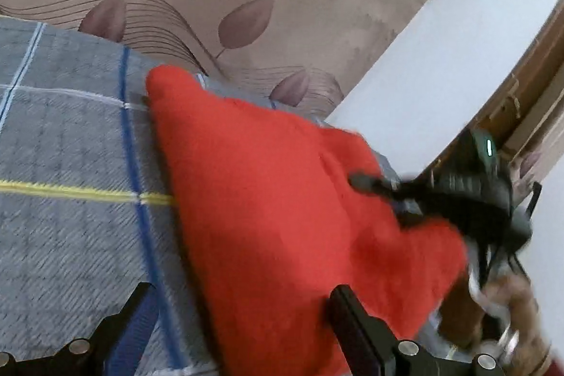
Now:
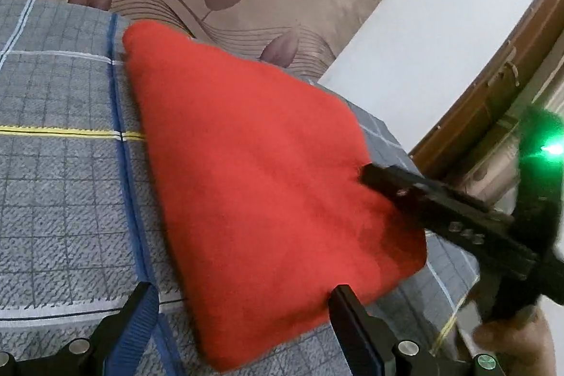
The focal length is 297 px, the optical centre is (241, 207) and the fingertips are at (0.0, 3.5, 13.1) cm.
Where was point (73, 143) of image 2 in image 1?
[92, 206]
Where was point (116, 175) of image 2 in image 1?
[138, 245]
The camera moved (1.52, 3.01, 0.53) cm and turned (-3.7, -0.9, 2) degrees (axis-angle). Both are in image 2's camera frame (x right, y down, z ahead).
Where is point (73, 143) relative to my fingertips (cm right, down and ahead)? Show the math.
Same point in image 1: (92, 206)
Lens distortion: too large to triangulate
Estimated depth ≈ 15.2 cm
Right of the camera ≈ -9.9 cm
Down from the camera ≈ -3.8 cm
Offset = (right, down, depth) - fingertips = (-9.9, -3.8, 15.2) - (0.0, 3.5, 13.1) = (-9.9, -7.3, 2.1) cm
Between the fingers? no
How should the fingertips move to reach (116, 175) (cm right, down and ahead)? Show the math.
Same point in image 1: (138, 245)
Lens distortion: small
Corrected for the turn = (138, 245) rotated by (3.7, 0.9, -2) degrees = (145, 229)
Parallax in y = 229 - 175 = 54 px
Pixels from centre = 229 - 207 = 22 px
Depth = (focal length * move down - pixels from centre * move ahead) / parallax = (297 * 3.01 - 22 * 0.53) / 54 = (893.97 - 11.66) / 54 = 882.31 / 54 = 16.3 cm
Right of the camera ≈ -7.4 cm
Down from the camera ≈ -1.9 cm
Offset = (right, down, depth) - fingertips = (-7.4, -1.9, 16.3) - (0.0, 3.5, 13.1) = (-7.4, -5.4, 3.2) cm
Between the fingers? no
